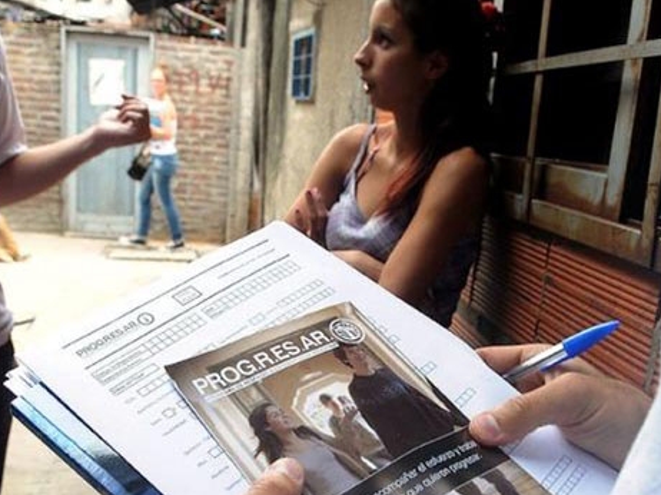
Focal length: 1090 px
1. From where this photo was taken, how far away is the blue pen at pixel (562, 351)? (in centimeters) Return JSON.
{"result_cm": 72.5}
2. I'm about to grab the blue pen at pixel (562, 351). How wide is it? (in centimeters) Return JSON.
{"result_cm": 1.2}
